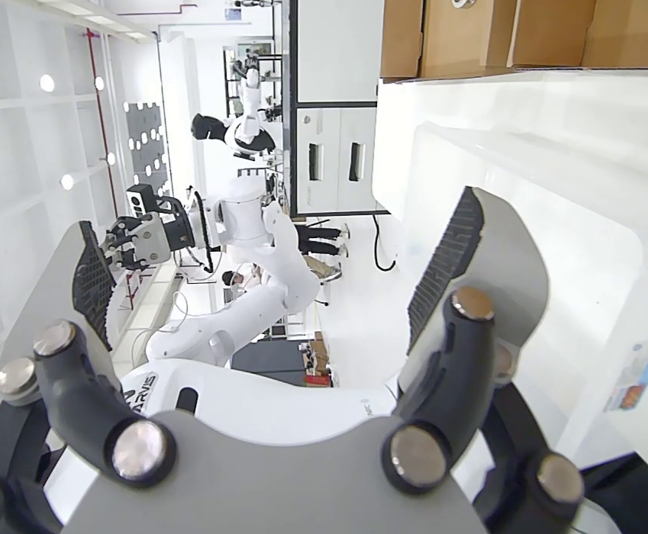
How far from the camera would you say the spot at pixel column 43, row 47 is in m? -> Around 4.17 m.
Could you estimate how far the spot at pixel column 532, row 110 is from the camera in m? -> Around 0.38 m.
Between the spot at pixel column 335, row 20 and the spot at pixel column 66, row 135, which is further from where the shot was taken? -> My answer is the spot at pixel column 66, row 135.
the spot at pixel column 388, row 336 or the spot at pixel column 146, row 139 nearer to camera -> The spot at pixel column 388, row 336 sits closer.
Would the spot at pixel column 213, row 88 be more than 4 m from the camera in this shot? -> yes
